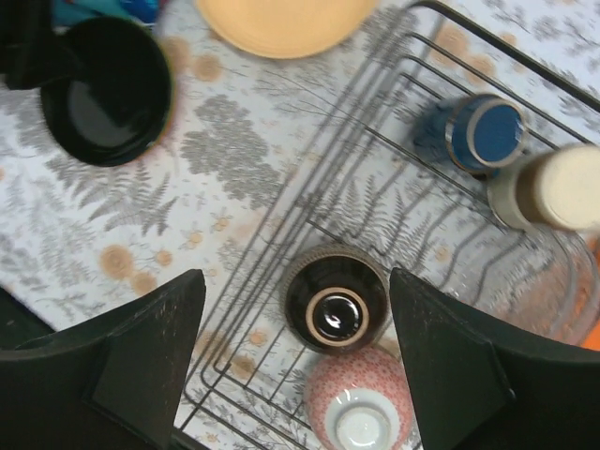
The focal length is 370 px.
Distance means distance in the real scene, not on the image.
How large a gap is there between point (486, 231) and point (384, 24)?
238 mm

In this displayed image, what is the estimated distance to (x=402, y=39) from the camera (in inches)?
14.76

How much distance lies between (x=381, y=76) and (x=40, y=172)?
0.393 m

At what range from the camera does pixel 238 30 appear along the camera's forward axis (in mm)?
376

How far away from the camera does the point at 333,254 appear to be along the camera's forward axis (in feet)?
1.126

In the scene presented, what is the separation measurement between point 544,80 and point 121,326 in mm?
440

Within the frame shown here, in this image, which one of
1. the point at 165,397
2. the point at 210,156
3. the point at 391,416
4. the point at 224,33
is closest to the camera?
the point at 165,397

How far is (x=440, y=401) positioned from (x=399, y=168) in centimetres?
31.8

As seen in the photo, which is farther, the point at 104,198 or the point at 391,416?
the point at 104,198

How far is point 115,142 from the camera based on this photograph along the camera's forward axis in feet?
1.268

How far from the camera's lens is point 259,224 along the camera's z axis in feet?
1.323

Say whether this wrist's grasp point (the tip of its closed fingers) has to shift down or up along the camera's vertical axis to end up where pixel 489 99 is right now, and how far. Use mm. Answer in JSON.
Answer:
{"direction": "up", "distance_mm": 117}

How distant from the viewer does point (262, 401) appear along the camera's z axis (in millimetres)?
423

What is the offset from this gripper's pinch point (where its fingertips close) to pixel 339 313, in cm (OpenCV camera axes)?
(3.6, 5.4, 17.1)

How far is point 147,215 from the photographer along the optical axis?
411mm

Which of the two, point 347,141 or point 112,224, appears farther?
point 112,224

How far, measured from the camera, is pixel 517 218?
1.061 ft

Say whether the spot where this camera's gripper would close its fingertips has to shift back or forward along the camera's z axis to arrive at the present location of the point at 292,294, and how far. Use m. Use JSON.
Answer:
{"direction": "forward", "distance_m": 0.190}

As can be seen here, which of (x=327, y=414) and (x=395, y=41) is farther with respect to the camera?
(x=395, y=41)

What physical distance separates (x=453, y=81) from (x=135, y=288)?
412mm

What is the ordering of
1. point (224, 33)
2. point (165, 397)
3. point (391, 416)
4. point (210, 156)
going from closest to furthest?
point (165, 397) → point (391, 416) → point (224, 33) → point (210, 156)

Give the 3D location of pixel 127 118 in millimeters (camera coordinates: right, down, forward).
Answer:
(-183, -117, 386)

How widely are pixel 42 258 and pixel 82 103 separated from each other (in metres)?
0.185

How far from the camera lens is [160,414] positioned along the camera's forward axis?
103 millimetres

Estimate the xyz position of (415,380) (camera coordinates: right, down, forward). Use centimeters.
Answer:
(3.7, 4.8, 11.6)

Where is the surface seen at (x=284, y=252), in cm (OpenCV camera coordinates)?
(-1.7, 2.6, 40.4)

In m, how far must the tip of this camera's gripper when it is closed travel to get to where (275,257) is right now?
0.258
